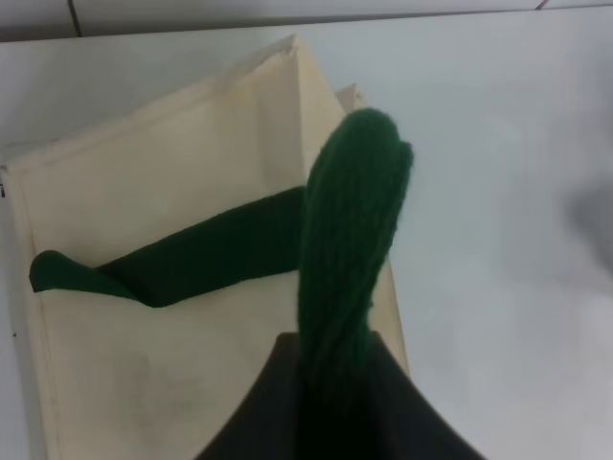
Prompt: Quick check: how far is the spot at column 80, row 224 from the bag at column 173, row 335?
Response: 10.1 centimeters or so.

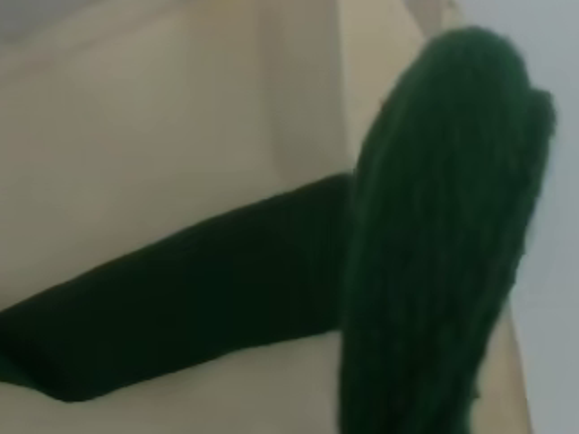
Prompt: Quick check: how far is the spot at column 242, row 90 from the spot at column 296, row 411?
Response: 11.8 centimeters or so.

